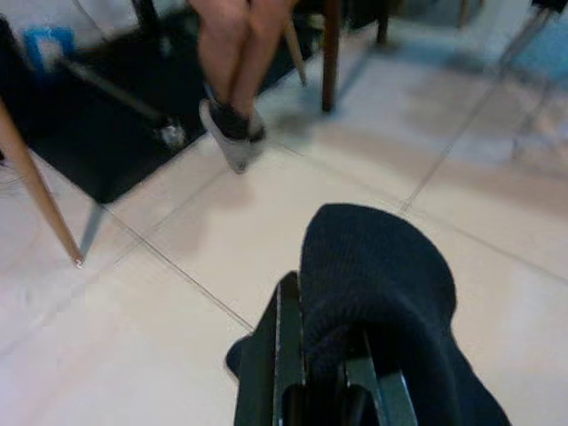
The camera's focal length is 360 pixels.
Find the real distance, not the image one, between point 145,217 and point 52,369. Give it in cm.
Somewhere around 44.9 cm.

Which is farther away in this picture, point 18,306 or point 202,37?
Point 18,306, by depth.

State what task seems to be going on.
Picking up or moving dark fabric

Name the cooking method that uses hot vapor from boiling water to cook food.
Steaming

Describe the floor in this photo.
Pale, shiny tiles

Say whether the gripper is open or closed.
Closed on something

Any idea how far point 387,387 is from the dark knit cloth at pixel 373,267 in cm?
About 2.3 cm, straight-line.

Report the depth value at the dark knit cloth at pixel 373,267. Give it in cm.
It's about 7.7 cm away.

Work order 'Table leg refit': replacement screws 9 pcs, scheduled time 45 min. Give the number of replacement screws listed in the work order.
The work order lists 9 replacement screws.

